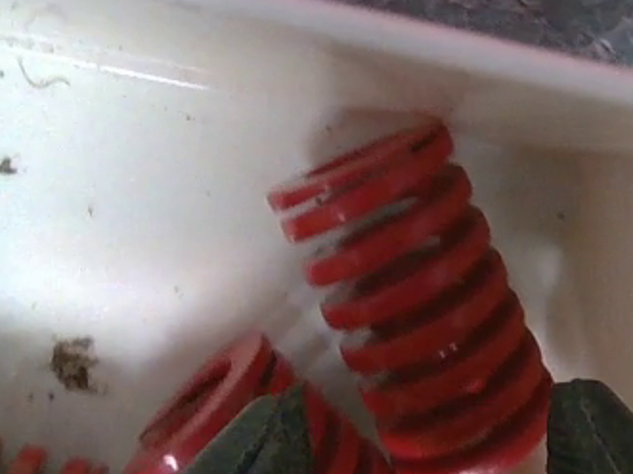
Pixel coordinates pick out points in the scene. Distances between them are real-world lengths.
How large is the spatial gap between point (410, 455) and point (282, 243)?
4.2 centimetres

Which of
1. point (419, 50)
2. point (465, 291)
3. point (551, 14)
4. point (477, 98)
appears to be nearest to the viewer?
point (419, 50)

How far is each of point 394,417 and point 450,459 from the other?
0.033ft

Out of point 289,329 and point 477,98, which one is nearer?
point 477,98

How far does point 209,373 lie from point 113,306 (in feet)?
0.07

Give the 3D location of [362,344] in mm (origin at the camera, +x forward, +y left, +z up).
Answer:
(115, -7, -16)

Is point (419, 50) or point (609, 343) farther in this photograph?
point (609, 343)

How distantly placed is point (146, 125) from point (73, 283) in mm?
30

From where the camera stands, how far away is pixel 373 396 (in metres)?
0.12

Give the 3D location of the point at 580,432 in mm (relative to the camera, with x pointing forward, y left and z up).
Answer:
(81, -28, -21)

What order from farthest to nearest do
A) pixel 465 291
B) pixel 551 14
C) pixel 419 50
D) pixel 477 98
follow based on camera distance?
pixel 551 14, pixel 465 291, pixel 477 98, pixel 419 50

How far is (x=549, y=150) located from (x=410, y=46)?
0.07 m

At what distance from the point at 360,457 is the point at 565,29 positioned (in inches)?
3.24

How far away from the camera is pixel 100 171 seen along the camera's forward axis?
0.428 feet

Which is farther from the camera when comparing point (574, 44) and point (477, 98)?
point (574, 44)

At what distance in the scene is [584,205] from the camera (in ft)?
0.42

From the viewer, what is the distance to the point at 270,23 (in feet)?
0.21

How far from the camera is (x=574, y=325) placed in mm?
131

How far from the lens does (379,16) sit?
6.2 centimetres

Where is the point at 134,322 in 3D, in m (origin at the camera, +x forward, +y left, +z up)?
(0.135, 0.031, -0.014)

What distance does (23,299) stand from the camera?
0.13 m

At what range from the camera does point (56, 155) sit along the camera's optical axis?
0.426ft

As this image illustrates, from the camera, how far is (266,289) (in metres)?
0.14
